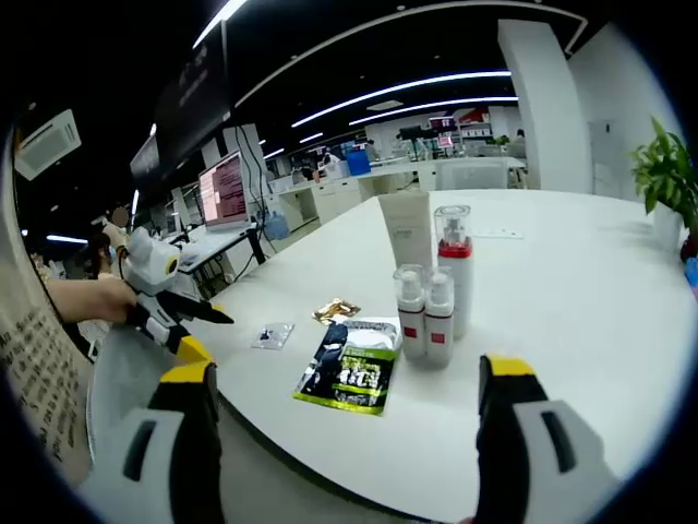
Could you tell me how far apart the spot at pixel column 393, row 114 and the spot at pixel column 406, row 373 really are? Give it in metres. Around 6.26 m, point to point.
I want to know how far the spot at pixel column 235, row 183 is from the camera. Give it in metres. Approximately 0.61 m.
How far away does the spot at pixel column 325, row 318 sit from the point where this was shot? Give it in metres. Looks like 0.38 m.
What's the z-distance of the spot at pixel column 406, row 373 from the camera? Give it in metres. 0.24 m.
